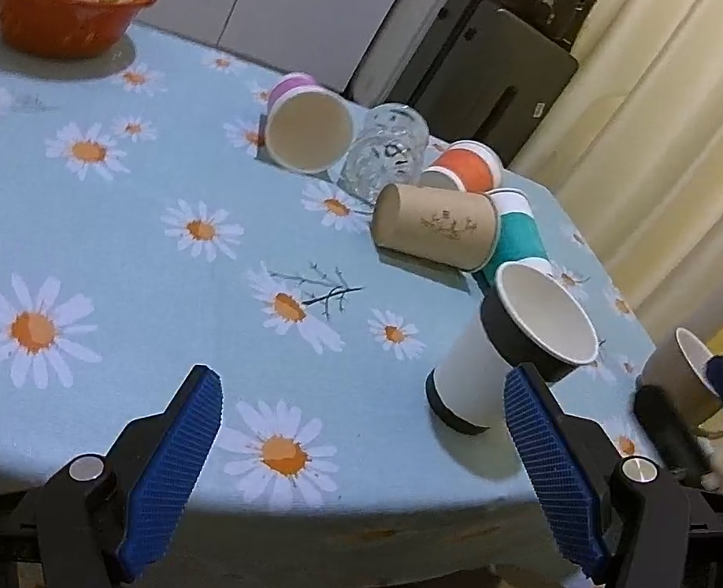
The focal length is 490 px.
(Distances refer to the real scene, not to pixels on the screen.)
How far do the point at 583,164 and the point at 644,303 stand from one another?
455 millimetres

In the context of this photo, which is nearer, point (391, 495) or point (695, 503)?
point (695, 503)

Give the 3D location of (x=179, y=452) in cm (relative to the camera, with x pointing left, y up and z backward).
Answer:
(3.7, -3.3, -9.1)

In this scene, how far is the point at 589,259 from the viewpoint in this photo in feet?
2.095

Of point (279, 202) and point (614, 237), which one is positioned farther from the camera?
point (614, 237)

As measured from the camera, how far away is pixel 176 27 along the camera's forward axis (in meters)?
1.397

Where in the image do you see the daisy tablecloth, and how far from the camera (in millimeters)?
(87, 258), 238 millimeters

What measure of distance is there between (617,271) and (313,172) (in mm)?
984

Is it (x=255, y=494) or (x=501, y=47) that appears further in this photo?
(x=501, y=47)

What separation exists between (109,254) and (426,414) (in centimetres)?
20.7

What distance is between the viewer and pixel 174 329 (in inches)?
9.47

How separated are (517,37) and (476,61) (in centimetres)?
13.8

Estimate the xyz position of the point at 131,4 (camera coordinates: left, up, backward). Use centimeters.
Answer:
(20.0, 24.4, -33.0)

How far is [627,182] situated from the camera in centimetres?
112.5

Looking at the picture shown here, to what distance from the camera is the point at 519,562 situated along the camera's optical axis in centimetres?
50.5

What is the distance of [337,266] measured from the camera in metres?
0.348

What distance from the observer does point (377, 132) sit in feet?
1.342

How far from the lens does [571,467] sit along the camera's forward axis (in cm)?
7.9
